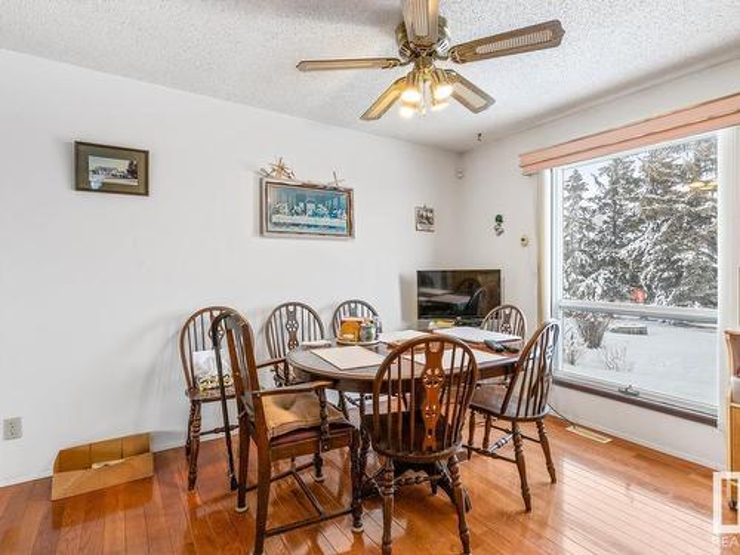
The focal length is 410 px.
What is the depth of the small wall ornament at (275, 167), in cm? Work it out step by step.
Opposite edges: (259, 172), (294, 172)
Physical size ≈ 26.8 cm
Size in the image = 294 − 259 = 35 px
Depth = focal length × physical size / size in the image = 410 × 26.8 / 35 = 313.9 cm
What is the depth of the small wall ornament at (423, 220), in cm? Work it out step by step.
Opposite edges: (424, 205), (424, 232)
Physical size ≈ 26.2 cm
Size in the image = 232 − 205 = 27 px
Depth = focal length × physical size / size in the image = 410 × 26.2 / 27 = 397.9 cm
